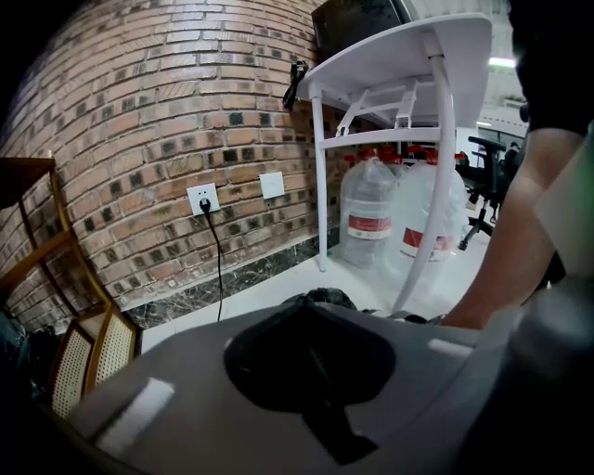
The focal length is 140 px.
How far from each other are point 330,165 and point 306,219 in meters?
0.285

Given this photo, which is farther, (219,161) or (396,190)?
(396,190)

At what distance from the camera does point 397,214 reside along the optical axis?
46.1 centimetres

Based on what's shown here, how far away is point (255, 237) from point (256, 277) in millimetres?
176

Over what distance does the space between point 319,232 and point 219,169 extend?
0.413 m

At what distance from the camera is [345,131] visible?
0.312m

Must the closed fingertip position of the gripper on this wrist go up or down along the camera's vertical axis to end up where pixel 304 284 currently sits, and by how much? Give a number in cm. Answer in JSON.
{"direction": "down", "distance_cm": 15.4}

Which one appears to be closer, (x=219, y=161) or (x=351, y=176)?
(x=219, y=161)

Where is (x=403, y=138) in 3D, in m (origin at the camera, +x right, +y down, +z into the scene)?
(0.204, -0.191, 0.208)

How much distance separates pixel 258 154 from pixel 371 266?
0.649 meters

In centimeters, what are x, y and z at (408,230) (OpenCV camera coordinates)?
(37.2, -1.4, 41.1)

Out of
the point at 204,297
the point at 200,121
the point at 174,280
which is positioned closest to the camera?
the point at 200,121

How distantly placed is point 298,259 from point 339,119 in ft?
2.368

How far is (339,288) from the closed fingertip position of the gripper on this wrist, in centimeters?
47.5

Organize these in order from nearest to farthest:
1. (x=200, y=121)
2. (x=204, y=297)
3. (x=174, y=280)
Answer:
(x=200, y=121)
(x=174, y=280)
(x=204, y=297)

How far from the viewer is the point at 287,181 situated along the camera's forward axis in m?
0.525

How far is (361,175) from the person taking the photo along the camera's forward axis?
18.47 inches

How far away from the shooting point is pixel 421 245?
249 millimetres

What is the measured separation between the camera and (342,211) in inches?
23.39

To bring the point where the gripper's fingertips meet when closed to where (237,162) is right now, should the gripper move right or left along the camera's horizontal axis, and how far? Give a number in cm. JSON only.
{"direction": "left", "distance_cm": 21.1}

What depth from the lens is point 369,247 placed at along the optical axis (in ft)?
1.861

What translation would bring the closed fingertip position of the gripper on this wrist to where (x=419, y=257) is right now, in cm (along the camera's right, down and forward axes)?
(25.8, -0.3, 14.7)

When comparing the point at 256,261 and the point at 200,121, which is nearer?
the point at 200,121

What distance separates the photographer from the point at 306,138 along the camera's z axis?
0.505 m

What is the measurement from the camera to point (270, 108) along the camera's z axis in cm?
38.6

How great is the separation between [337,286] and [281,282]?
235mm

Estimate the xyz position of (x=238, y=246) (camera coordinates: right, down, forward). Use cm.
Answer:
(-23.2, 4.3, 49.8)
